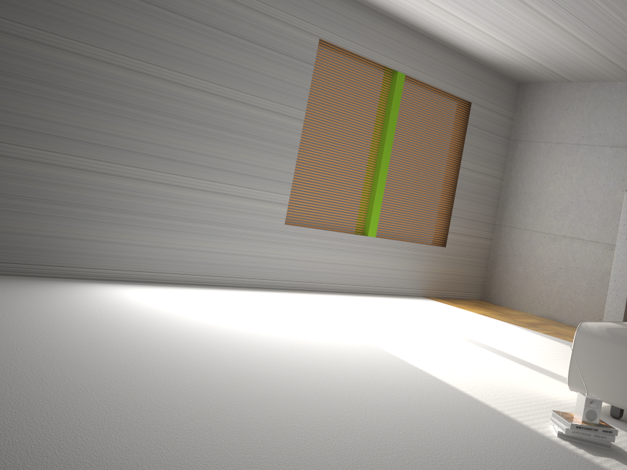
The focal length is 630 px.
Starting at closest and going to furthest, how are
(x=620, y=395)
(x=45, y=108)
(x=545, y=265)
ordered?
1. (x=620, y=395)
2. (x=45, y=108)
3. (x=545, y=265)

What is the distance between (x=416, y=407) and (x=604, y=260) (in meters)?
5.48

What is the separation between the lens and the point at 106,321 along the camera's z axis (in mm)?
3969

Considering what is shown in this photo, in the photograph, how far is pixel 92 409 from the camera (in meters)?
2.58

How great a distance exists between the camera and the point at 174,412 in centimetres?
271

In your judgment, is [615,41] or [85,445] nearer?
[85,445]

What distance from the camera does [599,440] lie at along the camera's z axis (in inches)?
132

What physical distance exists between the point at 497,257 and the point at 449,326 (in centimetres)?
308

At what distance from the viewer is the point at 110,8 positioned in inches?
191

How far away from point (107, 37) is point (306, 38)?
2.09 m

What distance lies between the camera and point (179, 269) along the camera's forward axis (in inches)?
224

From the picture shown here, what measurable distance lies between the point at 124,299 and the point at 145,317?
0.51 metres

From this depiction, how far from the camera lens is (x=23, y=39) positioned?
14.6 ft

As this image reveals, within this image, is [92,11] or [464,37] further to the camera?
[464,37]

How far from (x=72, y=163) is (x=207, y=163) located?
1229 millimetres

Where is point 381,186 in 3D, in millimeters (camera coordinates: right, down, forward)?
(788, -566, 7323)

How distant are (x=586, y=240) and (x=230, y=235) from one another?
473cm

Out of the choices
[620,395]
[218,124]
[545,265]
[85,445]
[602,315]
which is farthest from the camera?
[545,265]

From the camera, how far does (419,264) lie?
8039mm

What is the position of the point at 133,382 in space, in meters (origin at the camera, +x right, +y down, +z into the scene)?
(-0.82, 0.67, 2.97)

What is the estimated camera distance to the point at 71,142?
4.84m

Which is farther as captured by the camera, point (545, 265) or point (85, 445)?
point (545, 265)

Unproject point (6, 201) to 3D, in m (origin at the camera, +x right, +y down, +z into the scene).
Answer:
(-2.24, -0.25, 4.61)
